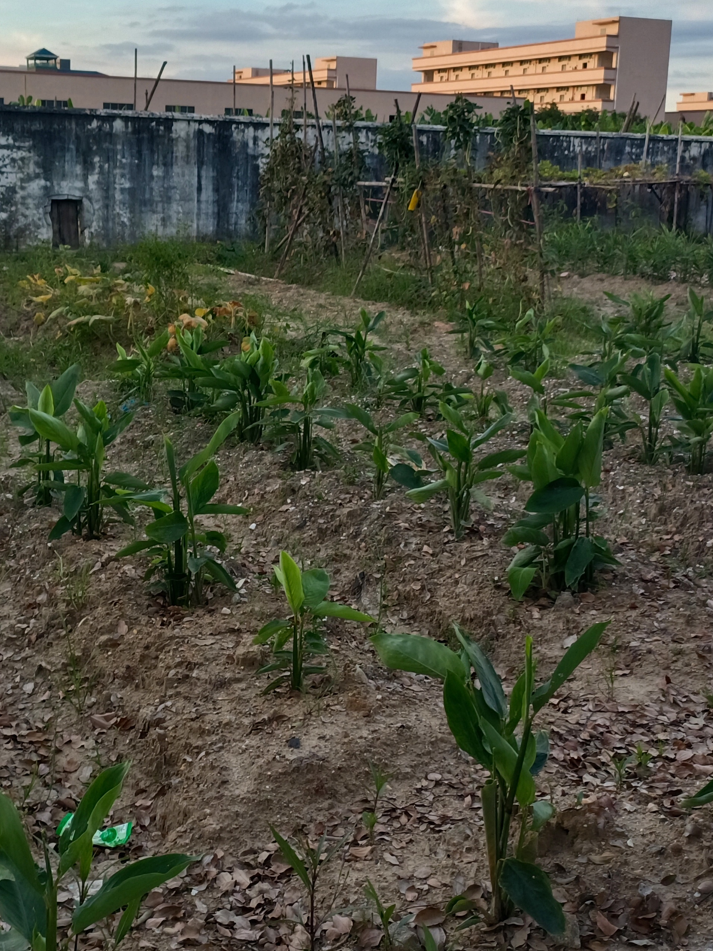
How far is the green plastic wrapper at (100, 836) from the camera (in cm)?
277.3
